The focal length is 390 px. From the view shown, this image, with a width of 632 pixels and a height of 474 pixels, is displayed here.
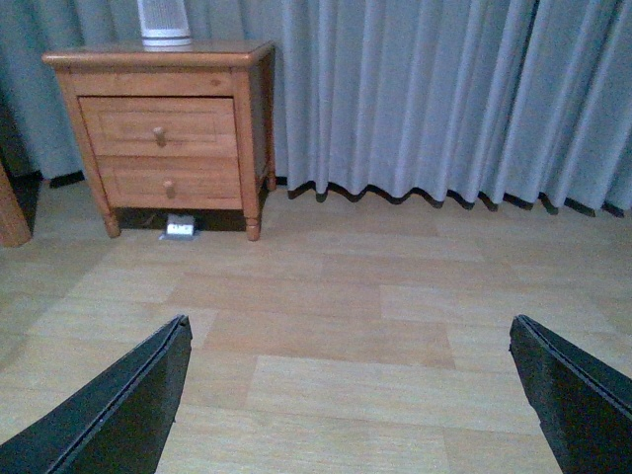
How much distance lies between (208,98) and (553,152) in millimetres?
1036

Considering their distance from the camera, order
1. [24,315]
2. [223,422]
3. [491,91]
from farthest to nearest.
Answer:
[491,91] > [24,315] > [223,422]

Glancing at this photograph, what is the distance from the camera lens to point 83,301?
36.47 inches

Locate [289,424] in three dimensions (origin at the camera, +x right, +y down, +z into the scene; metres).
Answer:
(-0.045, 0.310, 0.666)

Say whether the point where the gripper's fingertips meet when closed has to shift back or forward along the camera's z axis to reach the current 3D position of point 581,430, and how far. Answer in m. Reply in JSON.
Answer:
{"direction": "back", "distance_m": 0.022}

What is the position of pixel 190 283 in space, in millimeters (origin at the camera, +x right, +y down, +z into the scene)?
(-318, 106, 990)

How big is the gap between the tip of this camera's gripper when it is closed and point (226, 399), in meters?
0.68

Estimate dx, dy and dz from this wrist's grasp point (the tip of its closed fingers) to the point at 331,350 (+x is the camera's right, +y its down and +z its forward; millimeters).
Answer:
(23, 202, 713)

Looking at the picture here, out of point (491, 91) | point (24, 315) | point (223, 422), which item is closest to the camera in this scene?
point (223, 422)

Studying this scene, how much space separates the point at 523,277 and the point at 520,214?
1.242 ft

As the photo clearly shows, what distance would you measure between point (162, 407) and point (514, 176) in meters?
1.37

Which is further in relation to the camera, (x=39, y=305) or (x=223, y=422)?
(x=39, y=305)

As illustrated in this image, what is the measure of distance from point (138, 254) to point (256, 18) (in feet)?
2.41

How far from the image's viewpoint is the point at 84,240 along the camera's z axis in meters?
1.17

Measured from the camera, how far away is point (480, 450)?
626mm

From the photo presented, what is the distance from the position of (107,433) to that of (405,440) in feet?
2.19

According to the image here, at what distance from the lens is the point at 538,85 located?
1098mm

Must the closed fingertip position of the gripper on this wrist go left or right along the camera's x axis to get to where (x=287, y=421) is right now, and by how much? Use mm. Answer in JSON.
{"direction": "left", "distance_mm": 56}

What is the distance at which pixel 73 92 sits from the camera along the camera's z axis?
0.92 metres

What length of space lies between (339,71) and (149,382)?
1185mm

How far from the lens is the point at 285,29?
3.479 feet

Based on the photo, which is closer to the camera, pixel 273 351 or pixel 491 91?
pixel 273 351

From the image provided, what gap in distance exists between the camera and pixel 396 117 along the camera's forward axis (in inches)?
47.50

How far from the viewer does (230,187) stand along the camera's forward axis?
40.28 inches

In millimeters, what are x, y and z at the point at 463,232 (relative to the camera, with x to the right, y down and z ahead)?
(465, -29, 1238)

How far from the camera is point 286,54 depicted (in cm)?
110.0

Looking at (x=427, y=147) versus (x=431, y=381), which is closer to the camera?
(x=431, y=381)
